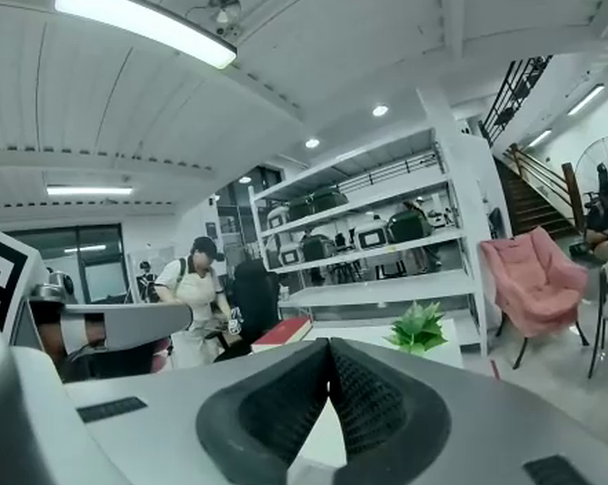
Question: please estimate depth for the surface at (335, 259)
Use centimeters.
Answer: 184.4 centimeters

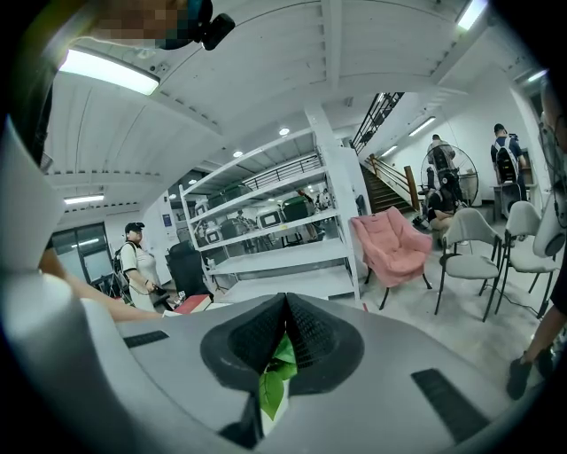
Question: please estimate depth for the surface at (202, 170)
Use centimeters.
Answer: 614.1 centimeters

